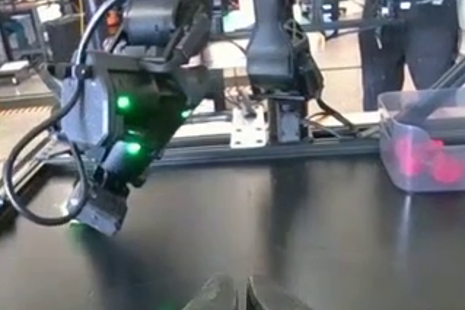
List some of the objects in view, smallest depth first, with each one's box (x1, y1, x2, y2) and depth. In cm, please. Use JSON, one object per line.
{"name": "red object", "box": [431, 154, 465, 183], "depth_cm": 51.0}
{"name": "red object", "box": [394, 137, 423, 178], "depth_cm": 51.3}

